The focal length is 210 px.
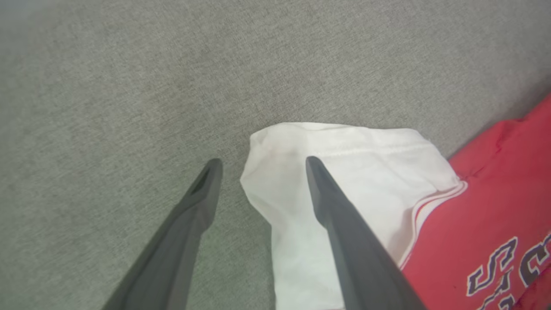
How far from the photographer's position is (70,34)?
131mm

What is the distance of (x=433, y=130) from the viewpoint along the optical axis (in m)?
0.165

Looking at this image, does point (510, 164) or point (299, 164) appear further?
point (510, 164)

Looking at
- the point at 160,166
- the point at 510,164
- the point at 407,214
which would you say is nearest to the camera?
the point at 160,166

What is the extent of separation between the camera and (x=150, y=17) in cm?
13.8

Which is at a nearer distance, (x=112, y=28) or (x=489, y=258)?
(x=112, y=28)

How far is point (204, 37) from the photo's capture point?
14.1cm

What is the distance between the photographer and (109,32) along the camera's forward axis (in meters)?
0.133

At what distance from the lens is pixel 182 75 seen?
0.136 metres

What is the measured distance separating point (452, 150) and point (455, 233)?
6.8cm

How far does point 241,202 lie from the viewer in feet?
0.449

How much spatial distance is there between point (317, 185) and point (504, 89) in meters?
0.225

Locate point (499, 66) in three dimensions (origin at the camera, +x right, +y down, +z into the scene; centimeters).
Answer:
(20.4, -7.2, 18.2)

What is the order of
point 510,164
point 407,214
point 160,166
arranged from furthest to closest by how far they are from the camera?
point 510,164 → point 407,214 → point 160,166

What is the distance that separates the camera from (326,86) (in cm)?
15.0

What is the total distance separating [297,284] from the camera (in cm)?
13.5

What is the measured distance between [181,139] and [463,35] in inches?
9.58

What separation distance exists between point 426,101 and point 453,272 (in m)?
0.143

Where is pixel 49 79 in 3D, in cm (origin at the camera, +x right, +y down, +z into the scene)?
(-14.2, -4.2, 12.6)

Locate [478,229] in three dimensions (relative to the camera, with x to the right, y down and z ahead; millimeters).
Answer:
(171, 71, 170)

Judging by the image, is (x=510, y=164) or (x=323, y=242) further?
(x=510, y=164)

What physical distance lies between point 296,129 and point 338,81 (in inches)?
1.87

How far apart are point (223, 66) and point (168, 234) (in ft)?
0.361
